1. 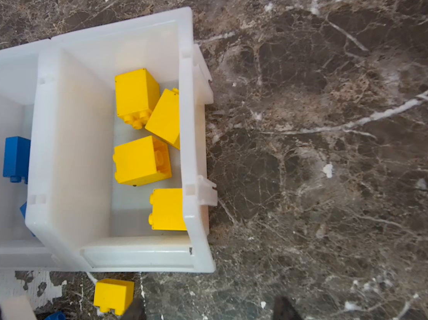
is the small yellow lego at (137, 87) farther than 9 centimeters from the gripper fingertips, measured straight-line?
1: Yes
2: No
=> 1: Yes
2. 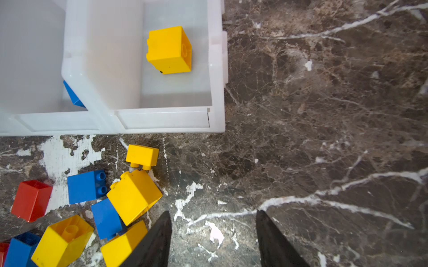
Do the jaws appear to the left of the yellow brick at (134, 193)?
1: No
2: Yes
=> 1: No
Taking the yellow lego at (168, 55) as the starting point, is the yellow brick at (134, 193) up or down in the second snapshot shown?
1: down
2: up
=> 1: down
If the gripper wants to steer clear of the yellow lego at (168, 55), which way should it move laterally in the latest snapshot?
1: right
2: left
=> 1: right
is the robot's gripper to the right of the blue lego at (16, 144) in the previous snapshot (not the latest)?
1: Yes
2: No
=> 1: Yes
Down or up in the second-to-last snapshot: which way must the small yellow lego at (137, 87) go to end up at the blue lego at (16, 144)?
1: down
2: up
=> 1: down
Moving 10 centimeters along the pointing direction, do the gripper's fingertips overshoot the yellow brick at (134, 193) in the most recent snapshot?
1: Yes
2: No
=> 1: Yes
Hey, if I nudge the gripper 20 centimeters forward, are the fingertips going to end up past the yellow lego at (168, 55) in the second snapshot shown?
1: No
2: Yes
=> 2: Yes
